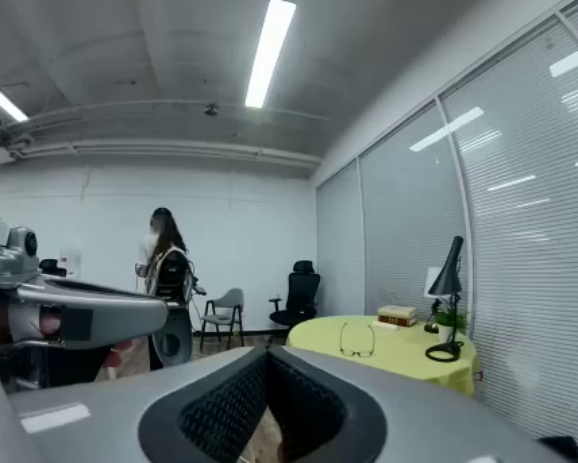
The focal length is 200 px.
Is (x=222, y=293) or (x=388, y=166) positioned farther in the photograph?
(x=222, y=293)

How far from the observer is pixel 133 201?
2602mm

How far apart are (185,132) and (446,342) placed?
3801mm

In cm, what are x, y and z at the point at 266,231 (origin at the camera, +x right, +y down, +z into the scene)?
(-35.1, -0.1, 319.8)

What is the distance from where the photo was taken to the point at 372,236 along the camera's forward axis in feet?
6.68

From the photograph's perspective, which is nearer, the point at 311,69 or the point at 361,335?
the point at 361,335

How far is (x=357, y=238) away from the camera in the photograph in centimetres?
227.9

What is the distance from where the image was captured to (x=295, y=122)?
3035mm

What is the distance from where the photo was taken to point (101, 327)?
0.08 metres

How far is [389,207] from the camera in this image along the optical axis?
1.83 meters

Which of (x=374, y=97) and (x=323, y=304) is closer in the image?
(x=374, y=97)

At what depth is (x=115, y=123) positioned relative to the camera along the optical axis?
2.48 meters

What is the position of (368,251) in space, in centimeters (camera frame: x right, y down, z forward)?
(83.1, 20.7, 208.2)

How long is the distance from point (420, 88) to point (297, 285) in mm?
2727

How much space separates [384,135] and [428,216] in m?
0.95

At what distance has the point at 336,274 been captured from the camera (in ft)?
8.58

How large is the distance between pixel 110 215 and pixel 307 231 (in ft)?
10.40
